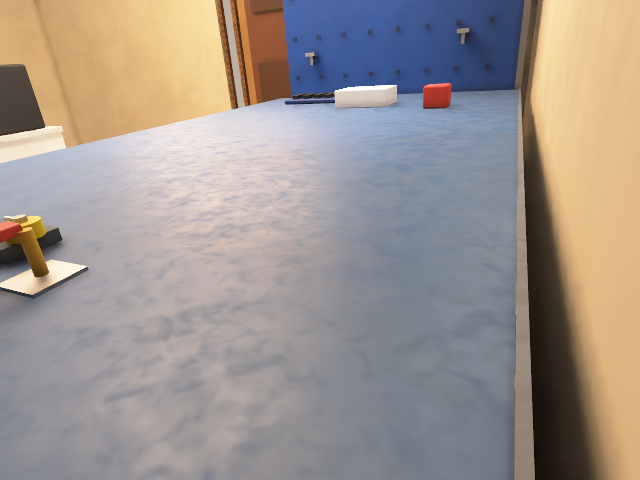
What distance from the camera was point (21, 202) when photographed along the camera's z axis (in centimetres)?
82.0

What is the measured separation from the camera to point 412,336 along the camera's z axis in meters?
0.344

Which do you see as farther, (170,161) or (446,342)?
(170,161)

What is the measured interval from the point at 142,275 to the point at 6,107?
2.464 metres

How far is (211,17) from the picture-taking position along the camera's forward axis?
140.07 inches

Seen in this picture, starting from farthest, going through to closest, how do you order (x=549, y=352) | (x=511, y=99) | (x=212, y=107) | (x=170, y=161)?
(x=212, y=107)
(x=511, y=99)
(x=170, y=161)
(x=549, y=352)

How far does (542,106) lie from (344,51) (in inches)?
58.83

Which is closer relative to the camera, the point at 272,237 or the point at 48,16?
the point at 272,237

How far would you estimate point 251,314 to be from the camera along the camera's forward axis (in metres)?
0.392

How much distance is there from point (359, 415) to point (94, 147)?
4.744ft

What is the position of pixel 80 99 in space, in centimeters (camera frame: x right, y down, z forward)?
(-270.8, -158.9, 459.4)

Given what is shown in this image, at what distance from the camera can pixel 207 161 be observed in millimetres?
1050

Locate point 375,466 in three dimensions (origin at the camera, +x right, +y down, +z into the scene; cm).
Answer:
(3.2, 13.3, 23.8)

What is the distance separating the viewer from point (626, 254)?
278 mm

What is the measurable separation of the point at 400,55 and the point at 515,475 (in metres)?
2.400

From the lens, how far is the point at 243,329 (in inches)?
14.60

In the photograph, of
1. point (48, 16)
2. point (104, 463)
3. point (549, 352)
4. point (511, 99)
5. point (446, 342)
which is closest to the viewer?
point (104, 463)

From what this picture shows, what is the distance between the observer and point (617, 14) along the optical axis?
1.262ft

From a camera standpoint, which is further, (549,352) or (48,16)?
(48,16)

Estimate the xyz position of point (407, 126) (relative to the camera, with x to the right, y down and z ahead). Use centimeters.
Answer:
(28.4, -36.9, 132.0)

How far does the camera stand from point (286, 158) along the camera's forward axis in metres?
1.014

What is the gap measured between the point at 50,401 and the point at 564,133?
75.4cm

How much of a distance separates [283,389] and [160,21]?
170.78 inches
